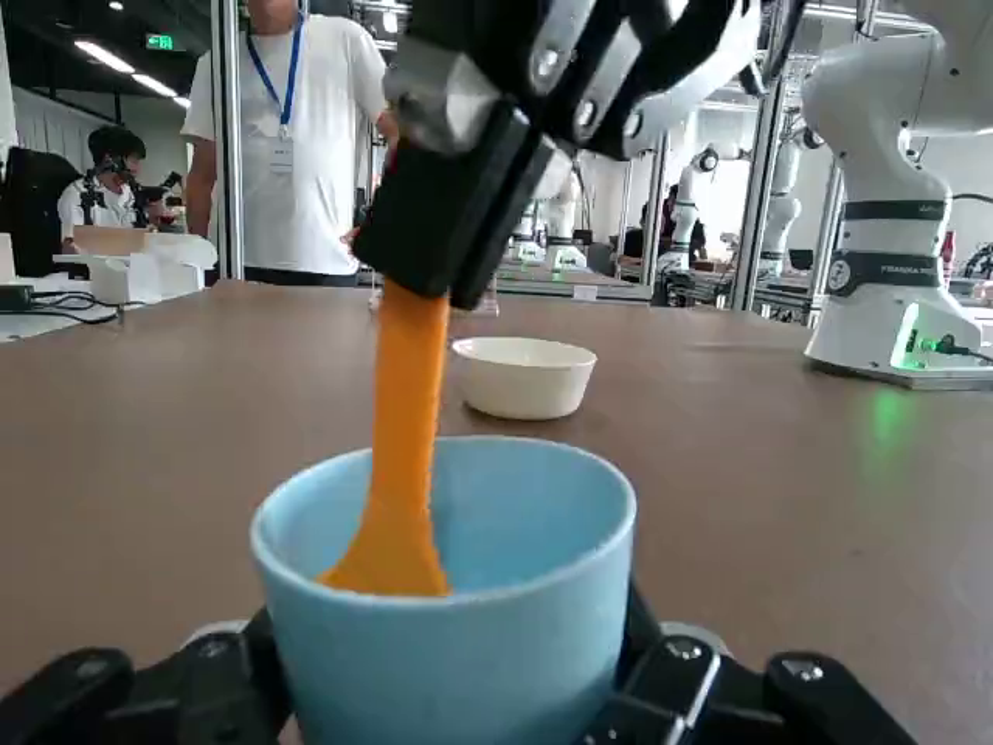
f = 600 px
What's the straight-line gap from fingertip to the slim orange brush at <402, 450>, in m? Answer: 0.057 m.
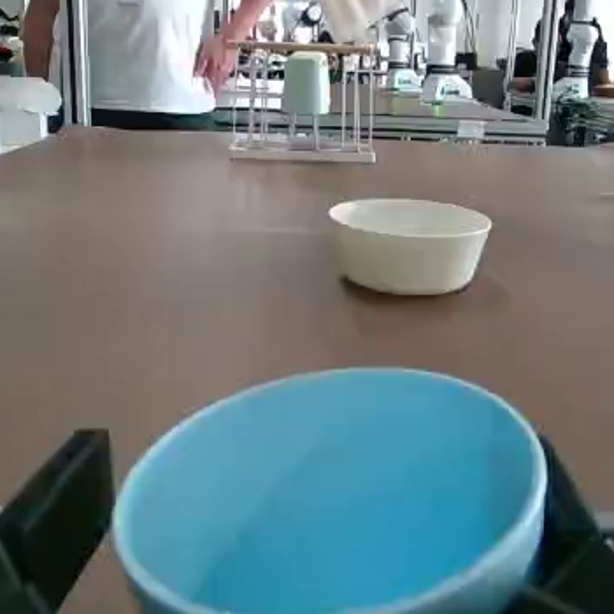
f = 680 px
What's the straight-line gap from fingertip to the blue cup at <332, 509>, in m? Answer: 0.015 m.
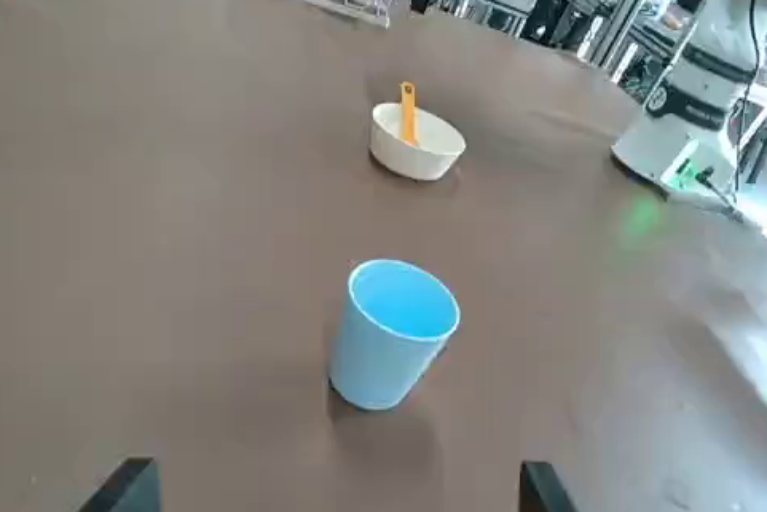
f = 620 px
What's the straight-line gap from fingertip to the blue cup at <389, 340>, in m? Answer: 0.217 m.
